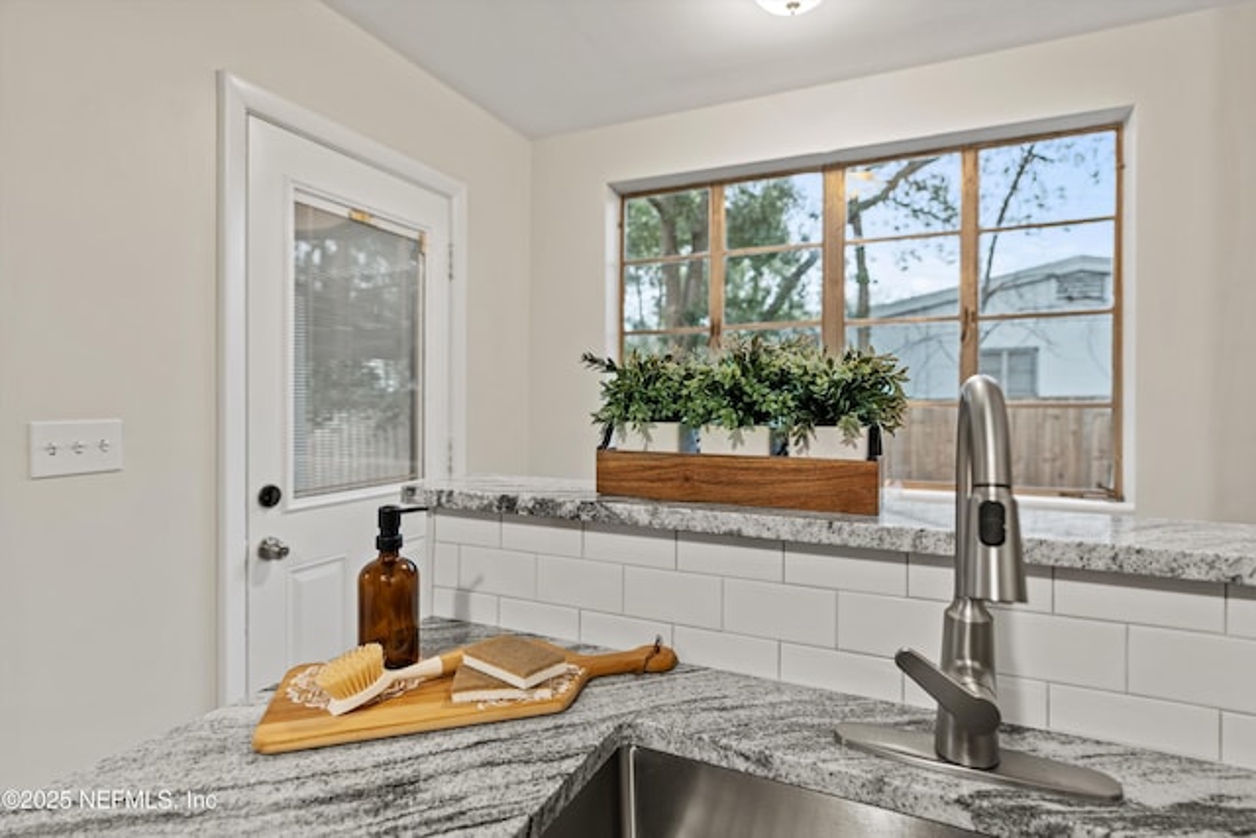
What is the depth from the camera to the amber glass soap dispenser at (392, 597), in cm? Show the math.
Edge pixels: (396, 505), (387, 669)
True size parallel to the image plane ≈ 20.8 cm
Apparent size = √((396 - 387)² + (669 - 505)²) = 164 px
Focal length ≈ 690 px
Distance = focal length · true size / apparent size = 690 · 20.8 / 164 = 87.5 cm
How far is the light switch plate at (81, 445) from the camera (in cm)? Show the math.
Edge pixels: (29, 450), (123, 447)
True size parallel to the image plane ≈ 20.3 cm
Apparent size = √((123 - 29)² + (450 - 447)²) = 94 px
Distance = focal length · true size / apparent size = 690 · 20.3 / 94 = 149.0 cm
